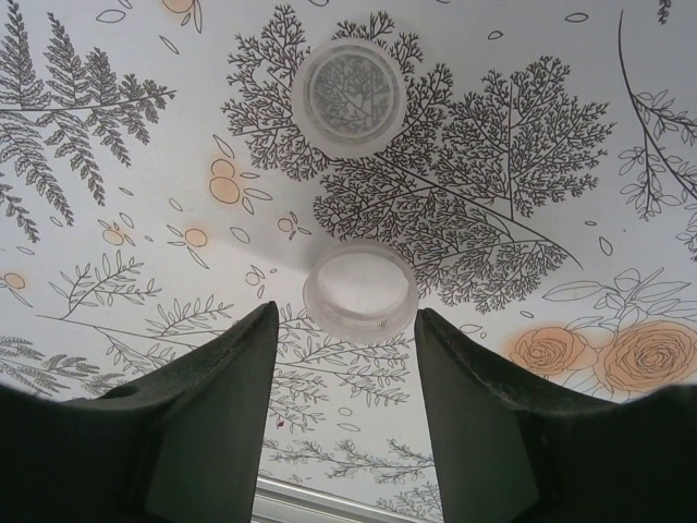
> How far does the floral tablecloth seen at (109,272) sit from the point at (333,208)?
A string stretched from the point at (333,208) to the floral tablecloth seen at (109,272) would measure 9.9 centimeters.
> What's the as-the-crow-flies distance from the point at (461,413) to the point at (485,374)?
The straight-line distance between the point at (461,413) and the point at (485,374) is 1.0 centimeters.
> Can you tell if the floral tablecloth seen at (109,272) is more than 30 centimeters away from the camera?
nope
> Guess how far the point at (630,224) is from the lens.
The camera's distance to the point at (630,224) comes out to 14.4 centimeters.
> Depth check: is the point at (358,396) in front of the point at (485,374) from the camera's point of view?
nope
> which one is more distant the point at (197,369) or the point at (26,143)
In terms of distance to the camera, between the point at (197,369) and the point at (26,143) the larger belongs to the point at (26,143).
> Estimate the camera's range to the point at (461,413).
The depth at the point at (461,413) is 8.7 centimeters.
